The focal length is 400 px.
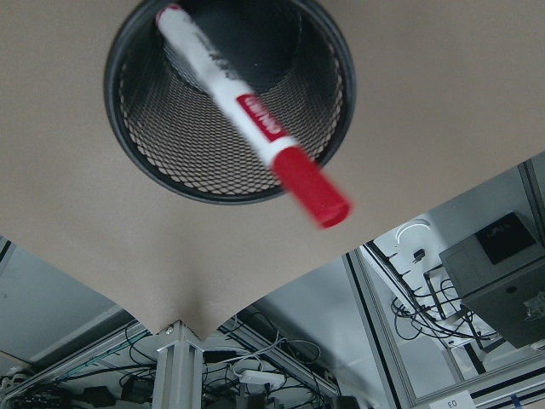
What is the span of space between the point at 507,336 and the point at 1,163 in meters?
1.799

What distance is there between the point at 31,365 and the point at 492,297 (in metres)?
2.028

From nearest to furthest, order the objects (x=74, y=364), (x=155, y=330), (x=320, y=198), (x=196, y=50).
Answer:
(x=320, y=198), (x=196, y=50), (x=155, y=330), (x=74, y=364)

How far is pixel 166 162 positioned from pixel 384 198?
0.205 m

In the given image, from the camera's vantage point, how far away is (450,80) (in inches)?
10.37

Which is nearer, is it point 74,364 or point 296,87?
point 296,87

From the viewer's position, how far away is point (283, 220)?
12.87 inches

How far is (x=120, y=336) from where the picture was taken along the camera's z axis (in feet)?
5.301

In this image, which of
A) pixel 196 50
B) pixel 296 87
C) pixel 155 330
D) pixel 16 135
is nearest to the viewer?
pixel 196 50

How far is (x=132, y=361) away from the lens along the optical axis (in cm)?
174.9

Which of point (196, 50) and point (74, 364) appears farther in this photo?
point (74, 364)

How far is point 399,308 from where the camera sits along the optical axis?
1.908m

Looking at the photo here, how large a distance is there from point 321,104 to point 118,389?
209.2cm

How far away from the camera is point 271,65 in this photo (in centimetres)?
23.8

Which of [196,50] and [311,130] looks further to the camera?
[311,130]

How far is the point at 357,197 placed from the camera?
319mm

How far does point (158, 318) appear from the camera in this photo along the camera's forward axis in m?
0.385

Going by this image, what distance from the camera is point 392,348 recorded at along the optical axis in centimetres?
96.6

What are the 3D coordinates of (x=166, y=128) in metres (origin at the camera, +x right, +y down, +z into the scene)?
(-0.050, -0.037, 0.187)

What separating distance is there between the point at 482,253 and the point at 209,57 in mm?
1527

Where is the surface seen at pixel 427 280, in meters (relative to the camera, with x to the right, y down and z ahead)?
(0.638, 0.306, 1.623)

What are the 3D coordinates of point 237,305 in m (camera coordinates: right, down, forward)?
(-0.035, 0.097, 0.387)

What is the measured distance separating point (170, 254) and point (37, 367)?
201.5 cm
